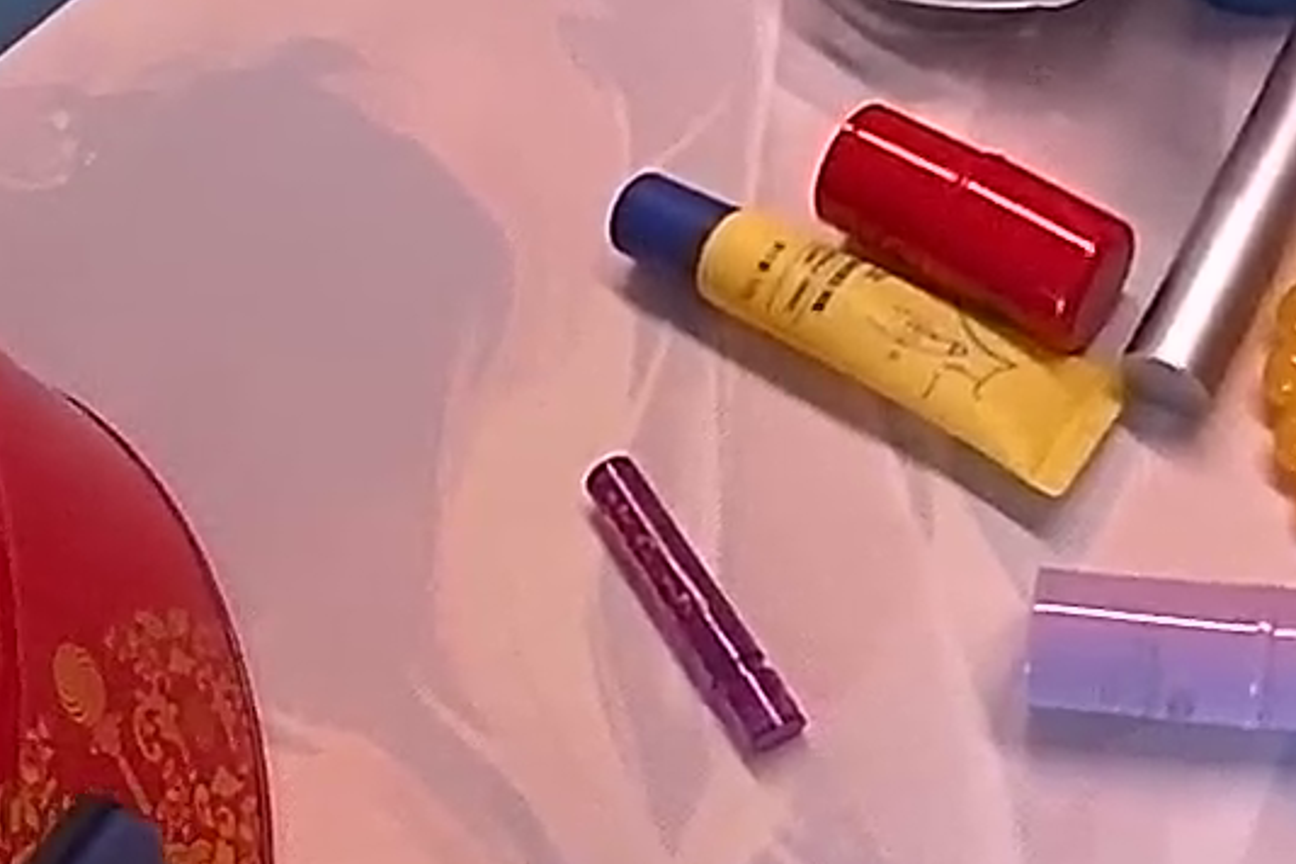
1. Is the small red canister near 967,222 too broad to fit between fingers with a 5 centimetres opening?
no
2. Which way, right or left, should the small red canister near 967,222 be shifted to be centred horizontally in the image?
left
